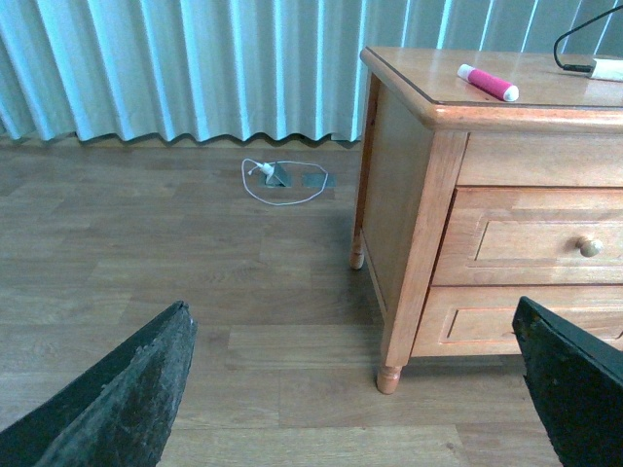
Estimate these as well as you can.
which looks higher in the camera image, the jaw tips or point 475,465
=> The jaw tips are higher in the camera image.
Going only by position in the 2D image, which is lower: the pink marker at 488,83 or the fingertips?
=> The fingertips are lower in the 2D image.
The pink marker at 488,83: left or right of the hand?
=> Right, that's it.
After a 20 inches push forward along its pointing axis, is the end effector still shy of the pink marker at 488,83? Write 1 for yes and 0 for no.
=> 0
